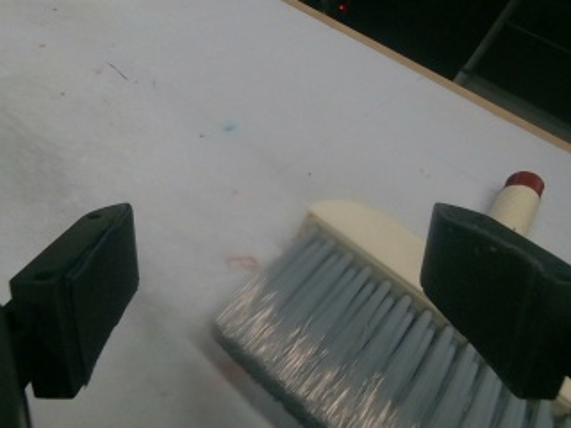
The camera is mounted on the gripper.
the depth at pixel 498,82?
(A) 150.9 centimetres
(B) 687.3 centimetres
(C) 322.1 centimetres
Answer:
A
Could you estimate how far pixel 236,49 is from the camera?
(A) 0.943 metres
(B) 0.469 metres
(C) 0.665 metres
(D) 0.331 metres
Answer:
D
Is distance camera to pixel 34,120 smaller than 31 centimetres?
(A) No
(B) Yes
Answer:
B
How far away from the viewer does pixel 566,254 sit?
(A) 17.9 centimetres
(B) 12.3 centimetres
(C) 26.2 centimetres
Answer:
C
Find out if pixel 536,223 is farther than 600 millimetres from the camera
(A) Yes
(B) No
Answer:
B
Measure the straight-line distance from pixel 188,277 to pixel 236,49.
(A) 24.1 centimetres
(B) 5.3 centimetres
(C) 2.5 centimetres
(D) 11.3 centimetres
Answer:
A
